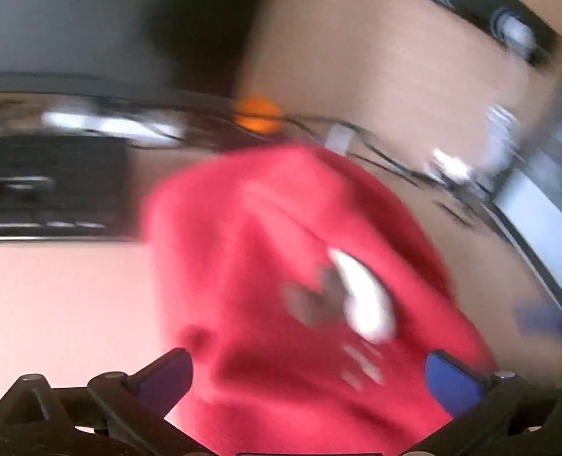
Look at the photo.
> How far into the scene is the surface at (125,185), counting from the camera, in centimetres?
31.9 centimeters
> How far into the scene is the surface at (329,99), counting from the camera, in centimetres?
51.2 centimeters
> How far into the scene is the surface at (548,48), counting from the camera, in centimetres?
46.7 centimeters
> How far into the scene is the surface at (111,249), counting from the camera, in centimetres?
28.2 centimeters
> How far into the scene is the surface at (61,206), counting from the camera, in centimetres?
27.8 centimeters
